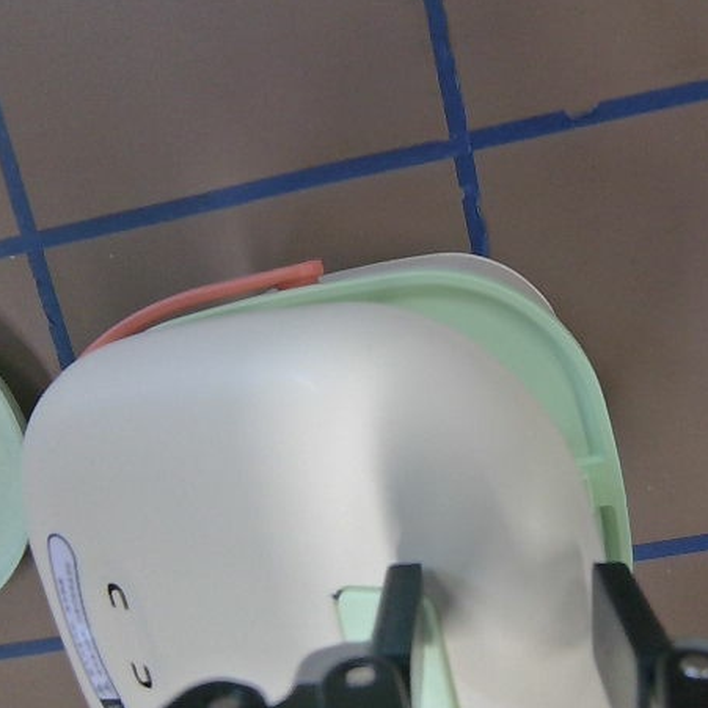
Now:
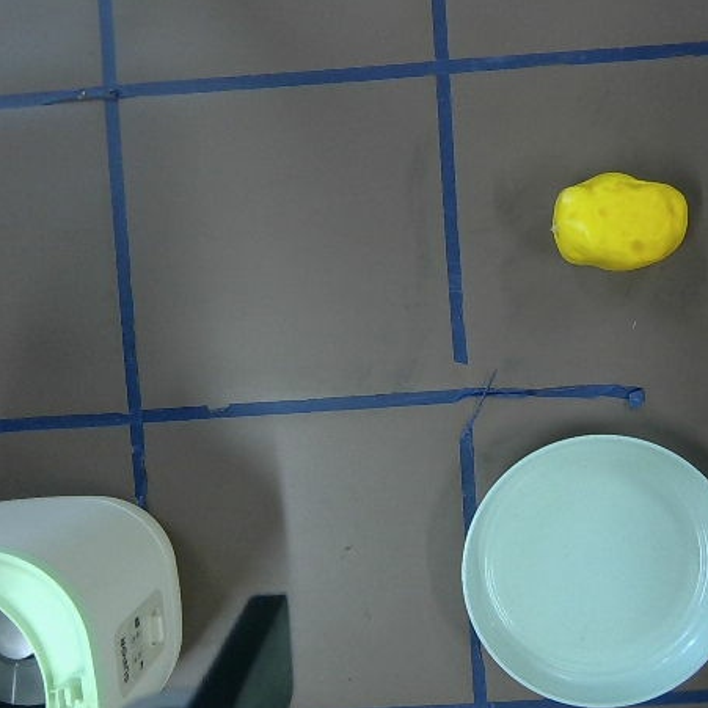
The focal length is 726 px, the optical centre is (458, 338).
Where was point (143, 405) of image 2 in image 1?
[470, 125]
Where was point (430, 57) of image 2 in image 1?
out of view
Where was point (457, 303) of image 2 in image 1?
out of view
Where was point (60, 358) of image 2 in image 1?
[341, 72]
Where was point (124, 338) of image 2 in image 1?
[431, 25]
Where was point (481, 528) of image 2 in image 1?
out of view
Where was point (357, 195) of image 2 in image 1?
out of view
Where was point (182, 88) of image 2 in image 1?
out of view
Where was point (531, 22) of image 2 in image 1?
out of view
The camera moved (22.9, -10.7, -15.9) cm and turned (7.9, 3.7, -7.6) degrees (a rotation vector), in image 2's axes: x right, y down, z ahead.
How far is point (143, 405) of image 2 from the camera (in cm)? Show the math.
In image 1: (470, 125)
Lens distortion: small
Without the rotation = (470, 125) rotated by (-7.9, -3.7, 7.6) degrees = (444, 230)
Shift in x = 444 - 143 = 301 px
Pixels from centre = 444 - 458 = -14 px
Depth = (focal length * move right - pixels from centre * move ahead) / shift = (726 * 22.9 - (-14) * (-15.9)) / 301 = (16625.4 - 222.6) / 301 = 16402.8 / 301 = 54.5 cm
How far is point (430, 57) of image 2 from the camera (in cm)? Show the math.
In image 1: out of view, so can't triangulate
Estimated depth ~ 52.6 cm
